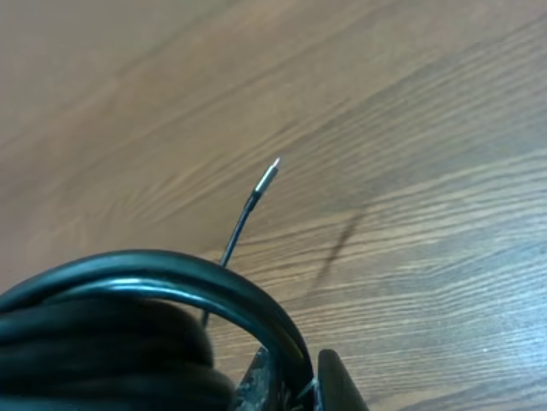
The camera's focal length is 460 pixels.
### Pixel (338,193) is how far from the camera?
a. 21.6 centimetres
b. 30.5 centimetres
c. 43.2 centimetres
c

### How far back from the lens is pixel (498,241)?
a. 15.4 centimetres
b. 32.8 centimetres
b

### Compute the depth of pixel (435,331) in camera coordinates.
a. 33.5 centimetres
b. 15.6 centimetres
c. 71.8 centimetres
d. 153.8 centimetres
a

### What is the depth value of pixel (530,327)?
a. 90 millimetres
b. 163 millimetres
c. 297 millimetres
c

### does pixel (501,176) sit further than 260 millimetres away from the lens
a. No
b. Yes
b

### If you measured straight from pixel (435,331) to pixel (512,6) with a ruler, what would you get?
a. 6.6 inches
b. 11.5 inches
b

